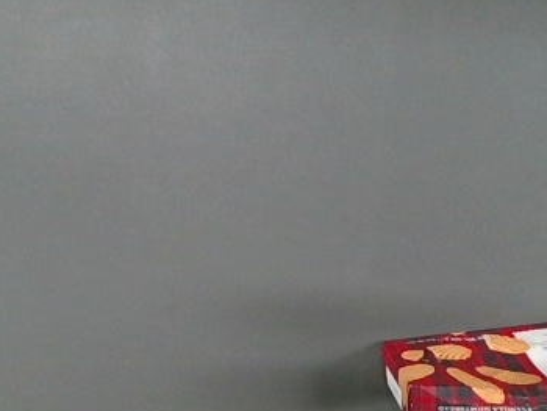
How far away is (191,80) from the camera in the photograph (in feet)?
1.82

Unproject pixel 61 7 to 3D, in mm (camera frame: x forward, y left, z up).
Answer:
(545, 189, 176)

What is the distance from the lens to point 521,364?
534mm

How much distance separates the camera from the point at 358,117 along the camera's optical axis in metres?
0.56

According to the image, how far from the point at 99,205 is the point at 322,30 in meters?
0.26

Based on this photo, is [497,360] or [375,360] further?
[375,360]

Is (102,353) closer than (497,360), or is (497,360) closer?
(497,360)

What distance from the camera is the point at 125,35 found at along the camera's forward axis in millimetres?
550

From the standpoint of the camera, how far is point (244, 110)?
56.0 centimetres

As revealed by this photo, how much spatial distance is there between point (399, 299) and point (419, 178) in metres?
0.12

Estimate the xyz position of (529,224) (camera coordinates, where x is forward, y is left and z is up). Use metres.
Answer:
(0.579, -0.235, -0.019)

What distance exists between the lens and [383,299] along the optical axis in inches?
22.99

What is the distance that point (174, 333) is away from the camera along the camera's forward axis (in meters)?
0.58

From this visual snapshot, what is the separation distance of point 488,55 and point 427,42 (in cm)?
5.5

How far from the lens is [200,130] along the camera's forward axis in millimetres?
561

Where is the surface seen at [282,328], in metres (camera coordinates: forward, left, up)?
(0.584, -0.008, -0.121)

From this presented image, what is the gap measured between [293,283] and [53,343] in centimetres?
24.5

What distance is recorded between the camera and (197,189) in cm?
56.7

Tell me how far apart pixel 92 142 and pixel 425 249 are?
1.070ft

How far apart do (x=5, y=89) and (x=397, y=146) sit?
1.189ft
